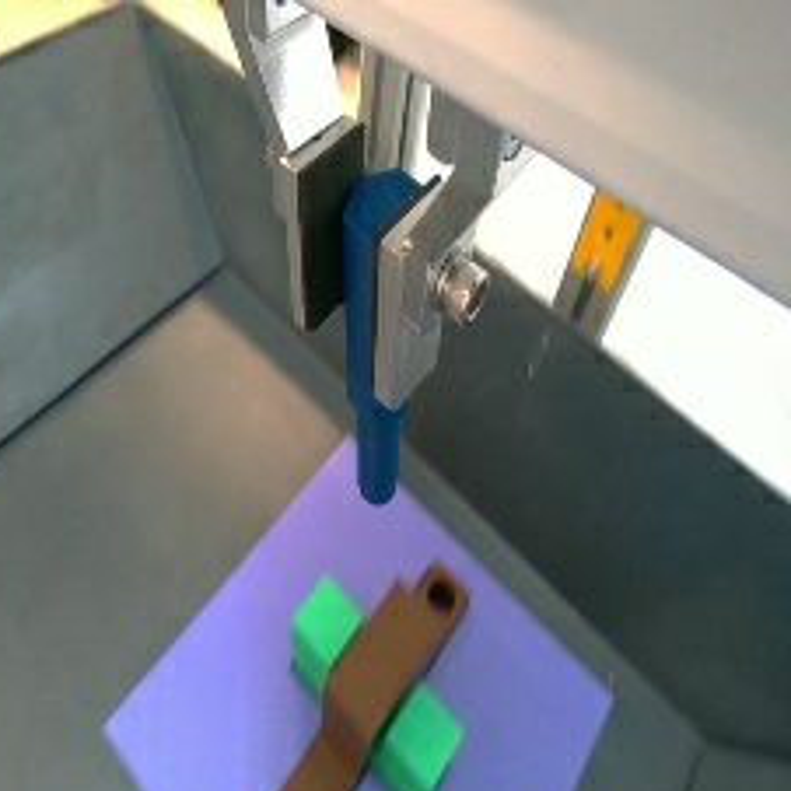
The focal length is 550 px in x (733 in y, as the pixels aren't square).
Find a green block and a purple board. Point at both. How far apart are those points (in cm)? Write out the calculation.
Green block: at (330, 617), depth ≈ 31.1 cm
Purple board: at (218, 722), depth ≈ 33.5 cm
Difference in the image plane ≈ 8.8 cm
Depth difference = 33.5 − 31.1 = 2.4 cm
Straight-line distance = √(difference in the image plane² + depth difference²) = √(8.8² + 2.4²) = 9.1 cm
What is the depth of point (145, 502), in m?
0.459
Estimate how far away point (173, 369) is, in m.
0.522
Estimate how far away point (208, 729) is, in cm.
33.3
